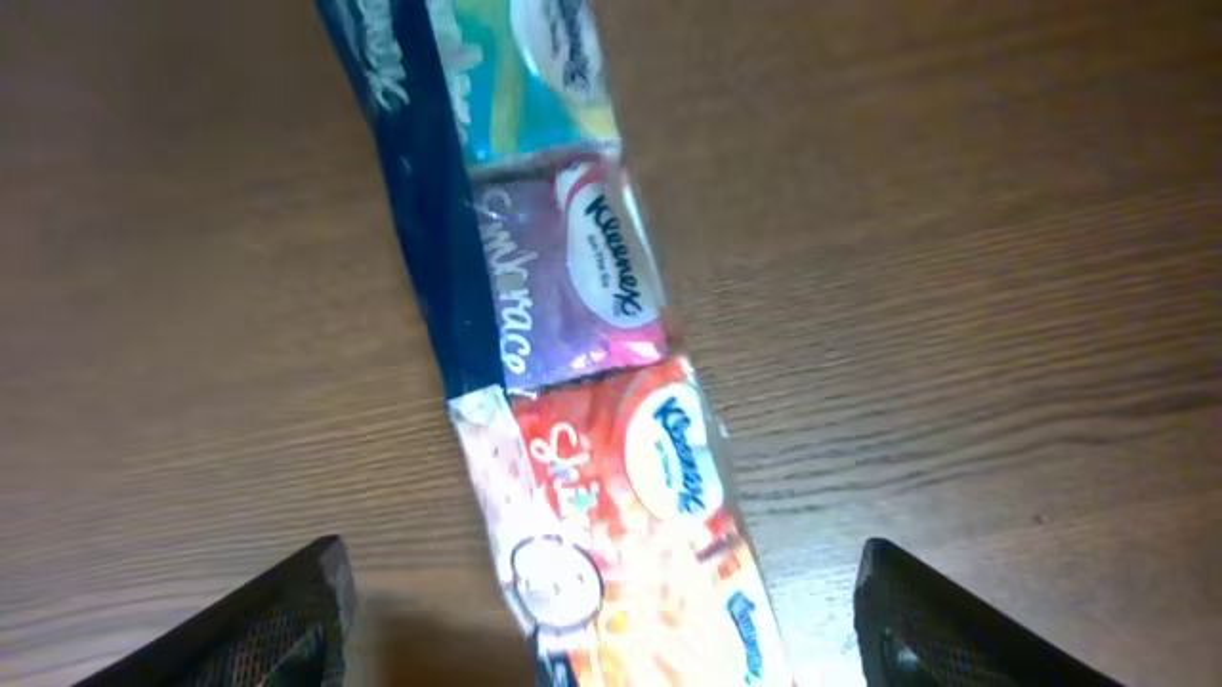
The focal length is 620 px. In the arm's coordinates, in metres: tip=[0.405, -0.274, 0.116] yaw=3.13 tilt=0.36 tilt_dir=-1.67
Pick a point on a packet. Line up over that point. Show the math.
Packet: pixel (520, 48)
Going straight down, the gripper lands at: (598, 464)
Gap right in the picture ≈ -0.018 m
Gap up in the picture ≈ 0.099 m
Picture right, in the arm's axes = (cos(yaw), sin(yaw)) = (cos(3.13), sin(3.13)) = (-1.000, 0.012)
Picture up, in the arm's axes = (-sin(yaw), cos(yaw)) = (-0.012, -1.000)
Move = gap right × picture right + gap up × picture up = -0.018 × (-1.000, 0.012) + 0.099 × (-0.012, -1.000) = (0.017, -0.099) m
Target = tip + move = (0.405, -0.274) + (0.017, -0.099) = (0.422, -0.373) m
Length of the move = √(0.017² + (-0.099)²) = 0.100 m
Lined up before moving (within 0.02 m)? 0.100 ≥ 0.02, so no
